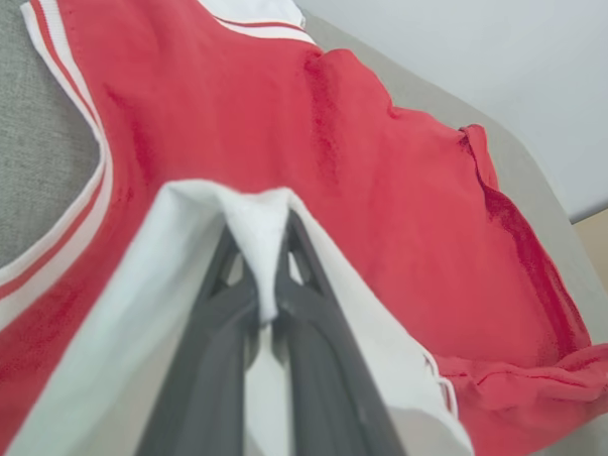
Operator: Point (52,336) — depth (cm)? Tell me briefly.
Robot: The estimated depth of point (52,336) from the camera is 13.8 centimeters.
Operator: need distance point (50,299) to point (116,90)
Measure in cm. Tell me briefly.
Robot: Measured in 3D, the distance from point (50,299) to point (116,90) is 8.9 centimeters.
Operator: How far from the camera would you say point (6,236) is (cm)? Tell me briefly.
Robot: The z-distance from the camera to point (6,236) is 14.1 centimeters.
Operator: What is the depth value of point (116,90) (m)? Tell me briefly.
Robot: From the lens, point (116,90) is about 0.186 meters away.
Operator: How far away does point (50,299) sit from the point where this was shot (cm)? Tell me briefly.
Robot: The depth of point (50,299) is 14.2 centimeters.
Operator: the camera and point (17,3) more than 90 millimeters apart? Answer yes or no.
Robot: yes
